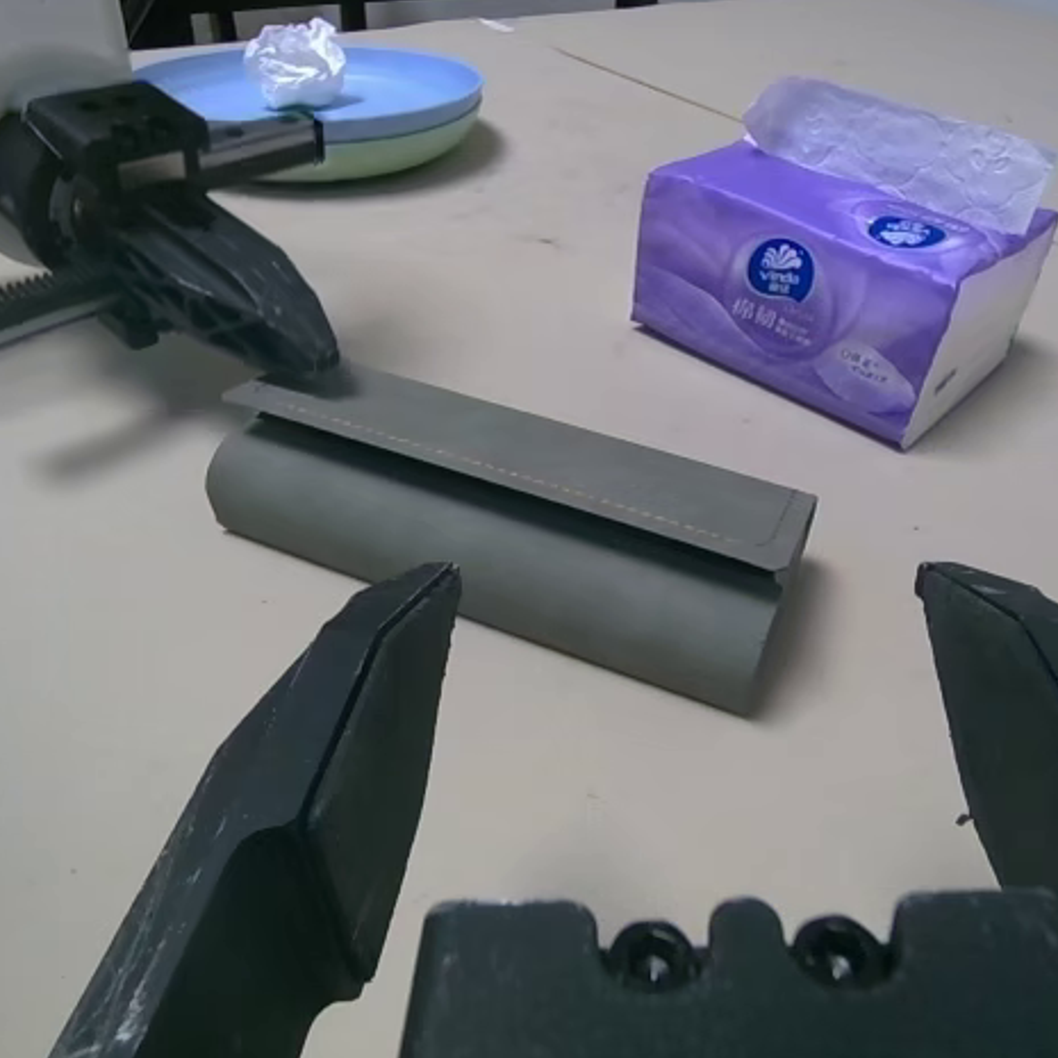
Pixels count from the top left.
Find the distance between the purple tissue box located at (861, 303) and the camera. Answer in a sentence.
Seen from the camera, the purple tissue box located at (861, 303) lies at a depth of 28.4 cm.
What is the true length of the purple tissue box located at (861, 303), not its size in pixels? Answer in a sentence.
Taking its longest dimension, the purple tissue box located at (861, 303) measures about 14.0 cm.
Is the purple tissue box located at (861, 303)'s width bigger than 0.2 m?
no
